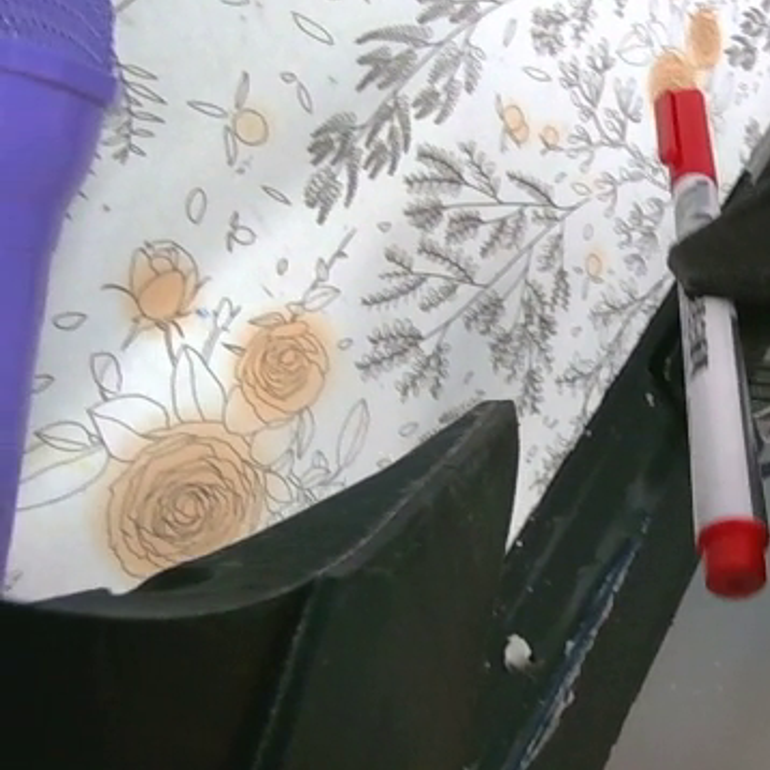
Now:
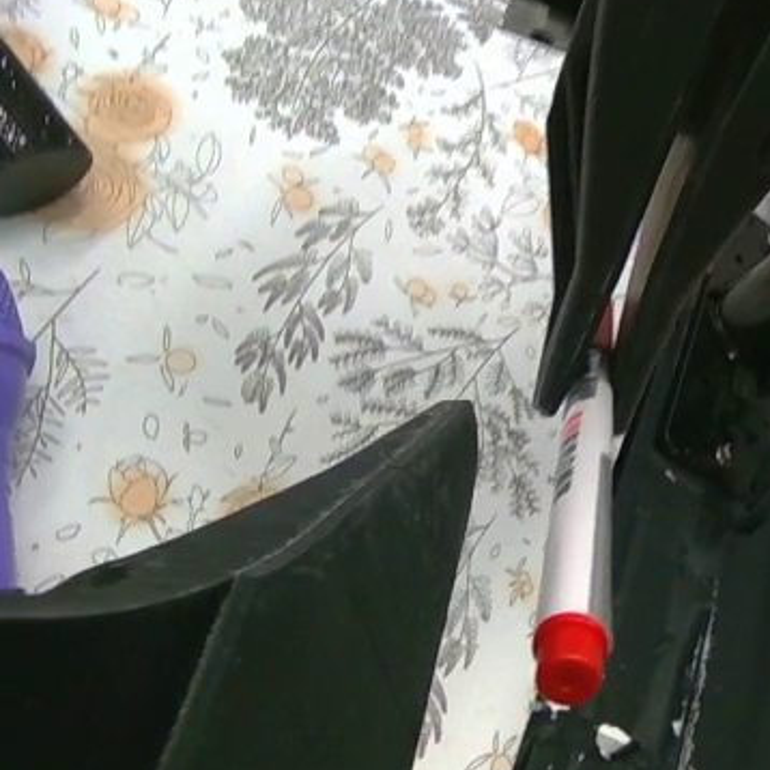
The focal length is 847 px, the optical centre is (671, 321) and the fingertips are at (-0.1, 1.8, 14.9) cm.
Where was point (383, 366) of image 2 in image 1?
[454, 205]
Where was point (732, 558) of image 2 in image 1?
[672, 498]
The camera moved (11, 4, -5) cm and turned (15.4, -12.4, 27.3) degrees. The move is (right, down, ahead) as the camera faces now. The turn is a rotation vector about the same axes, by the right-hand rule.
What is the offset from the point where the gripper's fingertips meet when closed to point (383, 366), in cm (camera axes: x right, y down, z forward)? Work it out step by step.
Same point in image 1: (454, 205)
Lens distortion: small
Without the rotation = (454, 205) rotated by (-15.4, 12.4, -27.3) degrees = (660, 494)
Parallax in x = 660 − 383 = 277 px
Pixels from centre = 660 − 671 = -11 px
Depth = (focal length × move right − pixels from centre × move ahead) / parallax = (847 × 11 − (-11) × (-5)) / 277 = (9317 − 55) / 277 = 9262 / 277 = 33.4 cm
Right of the camera = (x − centre x) × depth / focal length = (383 − 671) × 33.4 / 847 = -11.4 cm
Down from the camera = (y − centre y) × depth / focal length = (366 − 321) × 33.4 / 847 = 1.8 cm
Offset = (right, down, depth) − fingertips = (-11.4, 1.8, 33.4) − (-0.1, 1.8, 14.9) = (-11.3, 0.0, 18.5) cm
Would the fingertips close on that exact spot? no
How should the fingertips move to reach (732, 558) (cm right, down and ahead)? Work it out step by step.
Same point in image 1: (672, 498)
Lens distortion: small
Without the rotation = (672, 498) rotated by (-15.4, 12.4, -27.3) degrees = (1014, 689)
Parallax in x = 1014 − 732 = 282 px
Pixels from centre = 1014 − 671 = 343 px
Depth = (focal length × move right − pixels from centre × move ahead) / parallax = (847 × 11 − 343 × (-5)) / 282 = (9317 − (-1715)) / 282 = 11032 / 282 = 39.1 cm
Right of the camera = (x − centre x) × depth / focal length = (732 − 671) × 39.1 / 847 = 2.8 cm
Down from the camera = (y − centre y) × depth / focal length = (558 − 321) × 39.1 / 847 = 10.9 cm
Offset = (right, down, depth) − fingertips = (2.8, 10.9, 39.1) − (-0.1, 1.8, 14.9) = (2.9, 9.1, 24.2) cm
Would the fingertips close on that exact spot? no
